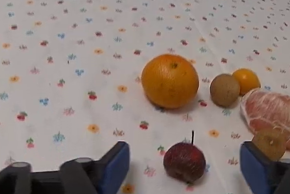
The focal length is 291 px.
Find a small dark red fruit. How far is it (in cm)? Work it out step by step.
Position in the image: (184, 161)
Edge pixels: (174, 144), (200, 179)
Size in the image = sqrt((200 - 174)**2 + (179 - 144)**2) = 44 px
Real size ~ 2.7 cm
Depth = focal length * real size / size in the image = 291 * 2.7 / 44 = 17.9 cm
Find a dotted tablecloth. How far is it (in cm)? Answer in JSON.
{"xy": [33, 36], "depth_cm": 24.8}
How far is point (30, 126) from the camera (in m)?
0.176
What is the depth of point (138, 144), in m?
0.192
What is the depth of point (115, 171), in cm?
13.1
